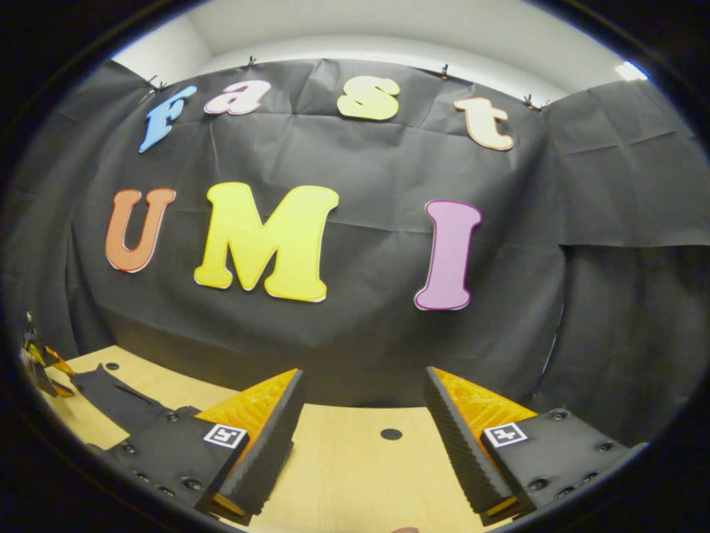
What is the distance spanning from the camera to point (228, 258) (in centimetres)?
55.3

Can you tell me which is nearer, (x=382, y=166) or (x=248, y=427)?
(x=248, y=427)

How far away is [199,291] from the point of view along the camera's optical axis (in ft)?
1.787

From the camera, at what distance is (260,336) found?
55.4 cm

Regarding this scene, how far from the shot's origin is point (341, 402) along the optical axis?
617mm

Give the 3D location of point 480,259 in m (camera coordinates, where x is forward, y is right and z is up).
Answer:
(0.600, 0.337, 0.023)

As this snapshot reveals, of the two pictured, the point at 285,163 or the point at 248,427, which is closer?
the point at 248,427

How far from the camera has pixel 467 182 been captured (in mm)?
619

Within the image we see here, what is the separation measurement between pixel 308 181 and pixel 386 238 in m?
0.257

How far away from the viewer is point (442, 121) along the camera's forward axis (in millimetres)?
648

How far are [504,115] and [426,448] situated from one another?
4.048 feet

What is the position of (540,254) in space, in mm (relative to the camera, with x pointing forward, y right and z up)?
(611, 579, 46)

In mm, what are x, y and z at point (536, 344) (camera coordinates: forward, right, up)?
(592, 580, -282)

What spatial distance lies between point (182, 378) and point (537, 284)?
1.174 meters

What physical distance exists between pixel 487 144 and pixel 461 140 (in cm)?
9.5

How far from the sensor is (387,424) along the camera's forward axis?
20.82 inches

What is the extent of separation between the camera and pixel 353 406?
0.623 metres

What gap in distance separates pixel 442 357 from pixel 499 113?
0.997 metres

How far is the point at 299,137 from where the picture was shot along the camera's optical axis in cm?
59.6

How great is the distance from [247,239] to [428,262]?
0.446 metres
